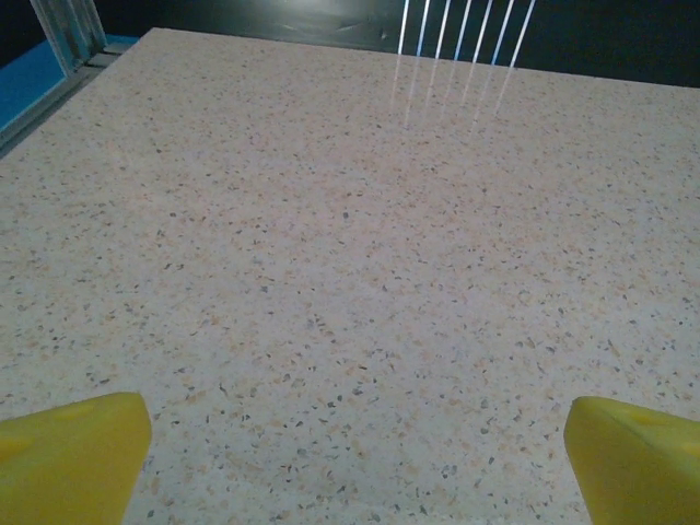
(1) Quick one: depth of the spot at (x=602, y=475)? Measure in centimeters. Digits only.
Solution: 8.1
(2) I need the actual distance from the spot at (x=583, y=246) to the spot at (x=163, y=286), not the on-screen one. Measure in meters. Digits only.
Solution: 0.232
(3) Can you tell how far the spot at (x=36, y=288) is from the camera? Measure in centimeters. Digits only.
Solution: 20.3
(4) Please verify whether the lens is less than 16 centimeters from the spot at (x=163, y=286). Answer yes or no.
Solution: no
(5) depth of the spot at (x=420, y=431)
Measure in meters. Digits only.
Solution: 0.169
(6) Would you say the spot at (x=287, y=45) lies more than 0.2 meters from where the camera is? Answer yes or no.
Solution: yes
